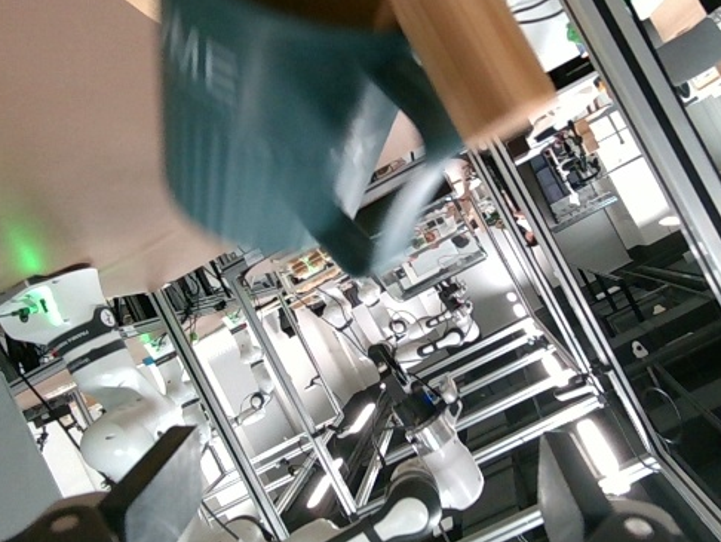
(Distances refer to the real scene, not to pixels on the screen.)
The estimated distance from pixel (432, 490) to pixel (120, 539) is 1019 millimeters.
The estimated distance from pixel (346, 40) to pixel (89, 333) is 1184 millimeters.
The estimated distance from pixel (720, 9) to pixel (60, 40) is 1161 millimeters.
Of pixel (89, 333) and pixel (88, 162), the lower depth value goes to pixel (88, 162).
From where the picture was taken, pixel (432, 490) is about 1060 millimeters away.
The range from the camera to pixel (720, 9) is 1055 millimeters.
